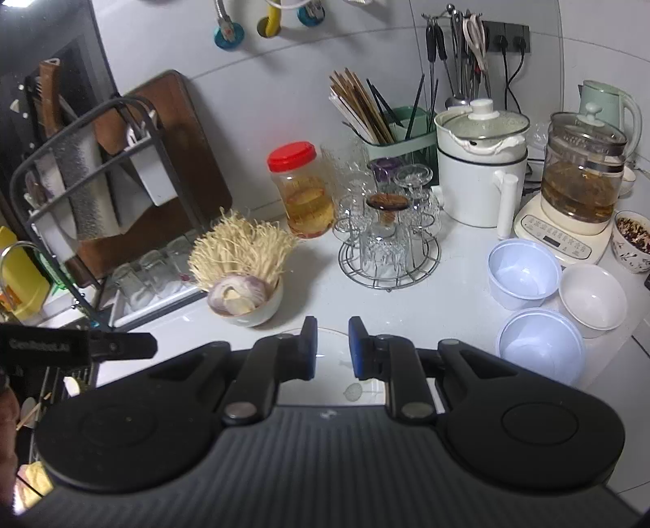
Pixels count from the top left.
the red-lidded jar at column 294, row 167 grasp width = 3.4 inches.
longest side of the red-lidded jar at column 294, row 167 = 7.4 inches.
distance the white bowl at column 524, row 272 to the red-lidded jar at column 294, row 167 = 16.8 inches.
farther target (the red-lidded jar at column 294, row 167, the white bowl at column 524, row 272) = The red-lidded jar.
